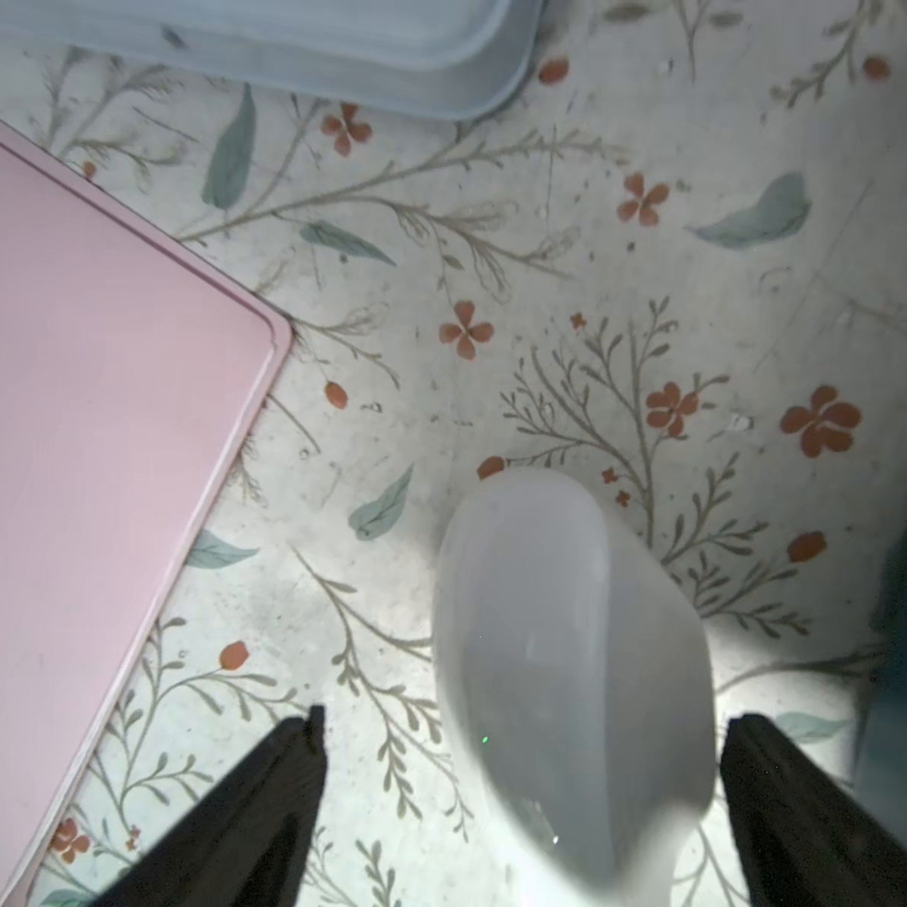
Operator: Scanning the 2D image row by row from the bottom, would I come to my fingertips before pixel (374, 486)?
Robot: yes
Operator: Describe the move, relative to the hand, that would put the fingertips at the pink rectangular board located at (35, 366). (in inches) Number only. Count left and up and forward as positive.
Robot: (6.0, 1.5, 3.7)
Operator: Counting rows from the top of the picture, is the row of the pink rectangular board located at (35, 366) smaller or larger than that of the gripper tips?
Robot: smaller
